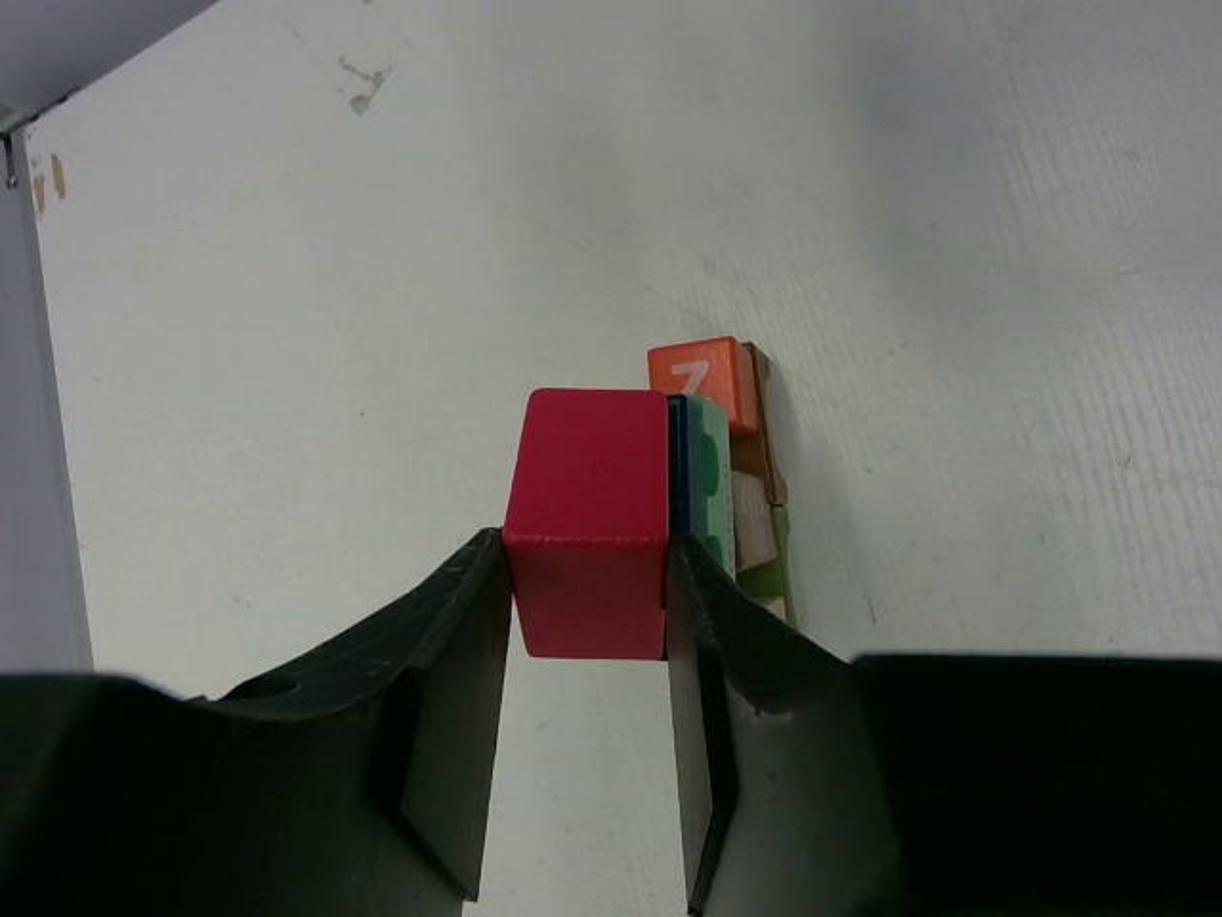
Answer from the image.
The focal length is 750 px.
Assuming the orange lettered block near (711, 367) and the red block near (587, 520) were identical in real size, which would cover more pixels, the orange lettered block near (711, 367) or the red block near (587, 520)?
the red block
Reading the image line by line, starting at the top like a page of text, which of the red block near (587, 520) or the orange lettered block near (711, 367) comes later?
the red block
